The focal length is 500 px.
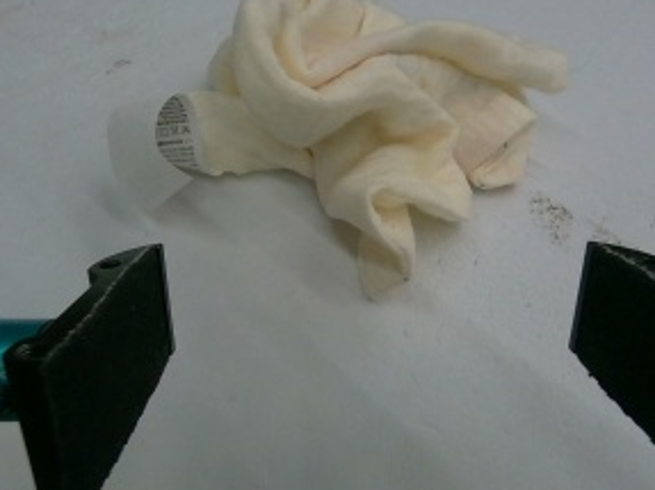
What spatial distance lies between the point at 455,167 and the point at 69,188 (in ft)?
0.509

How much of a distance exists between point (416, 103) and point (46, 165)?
0.511 ft

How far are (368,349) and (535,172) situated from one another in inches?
4.66

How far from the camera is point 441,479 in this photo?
13.6cm

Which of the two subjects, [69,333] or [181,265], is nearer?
[69,333]

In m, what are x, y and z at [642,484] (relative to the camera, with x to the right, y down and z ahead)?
(0.087, 0.067, 0.138)

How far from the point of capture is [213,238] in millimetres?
187

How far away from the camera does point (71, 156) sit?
21.3 cm

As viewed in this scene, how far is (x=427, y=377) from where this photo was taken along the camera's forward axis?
6.10 inches

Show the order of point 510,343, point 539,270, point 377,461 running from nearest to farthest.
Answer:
point 377,461 → point 510,343 → point 539,270

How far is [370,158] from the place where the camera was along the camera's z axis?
0.176m

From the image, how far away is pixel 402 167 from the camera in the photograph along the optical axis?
0.173 metres

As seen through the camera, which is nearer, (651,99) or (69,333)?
(69,333)

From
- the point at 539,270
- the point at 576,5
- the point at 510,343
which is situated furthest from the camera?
the point at 576,5

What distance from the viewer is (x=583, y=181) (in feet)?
0.711

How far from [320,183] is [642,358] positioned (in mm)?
129

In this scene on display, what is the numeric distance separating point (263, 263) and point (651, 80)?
24.0 centimetres

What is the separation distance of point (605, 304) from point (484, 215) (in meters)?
0.113

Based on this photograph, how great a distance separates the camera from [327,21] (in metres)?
0.169

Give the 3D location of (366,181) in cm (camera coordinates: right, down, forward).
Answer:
(1.2, -2.0, 15.7)

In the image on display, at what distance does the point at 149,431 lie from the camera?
140 mm

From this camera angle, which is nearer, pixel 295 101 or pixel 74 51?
pixel 295 101

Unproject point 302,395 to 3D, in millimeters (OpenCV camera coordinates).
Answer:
(-8, 46, 150)
